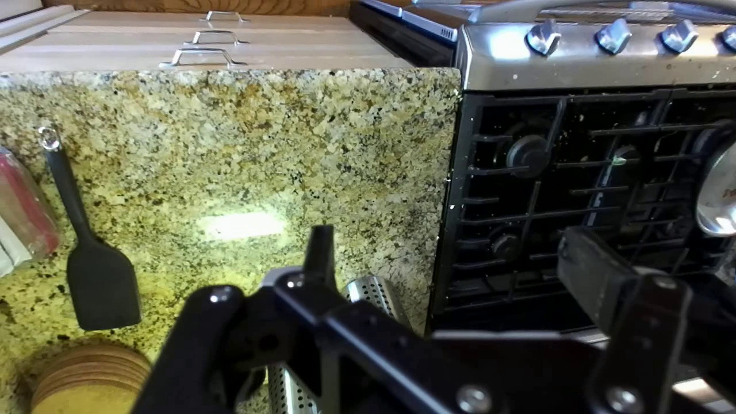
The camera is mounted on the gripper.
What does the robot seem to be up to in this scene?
It seems to be working over a kitchen counter next to a stove, though the exact task isn't clear.
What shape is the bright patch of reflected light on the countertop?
It is roughly a rectangle, wider than it is tall.
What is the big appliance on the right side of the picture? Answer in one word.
Stove
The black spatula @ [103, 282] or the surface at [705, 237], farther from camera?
the surface at [705, 237]
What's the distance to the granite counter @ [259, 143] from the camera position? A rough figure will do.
around 0.62 metres
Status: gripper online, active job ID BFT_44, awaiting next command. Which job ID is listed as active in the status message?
BFT_44
